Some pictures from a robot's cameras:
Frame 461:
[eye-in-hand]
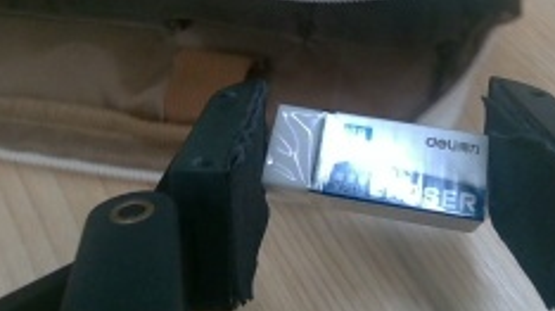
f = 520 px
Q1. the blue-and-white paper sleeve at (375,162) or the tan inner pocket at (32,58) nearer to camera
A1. The blue-and-white paper sleeve is in front.

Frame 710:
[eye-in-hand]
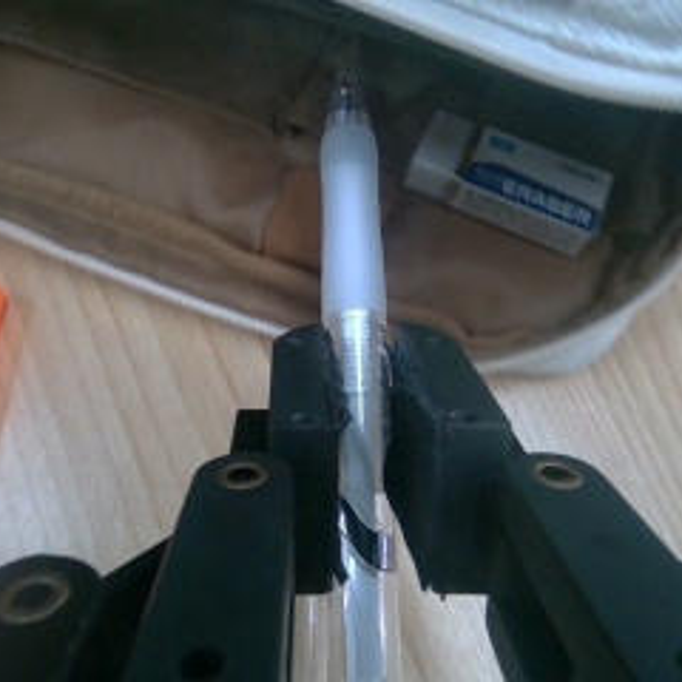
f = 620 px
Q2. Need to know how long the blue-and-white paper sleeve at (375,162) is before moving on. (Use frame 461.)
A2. About 2.7cm, I think.

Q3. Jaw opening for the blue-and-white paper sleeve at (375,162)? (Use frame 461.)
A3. 1.3cm

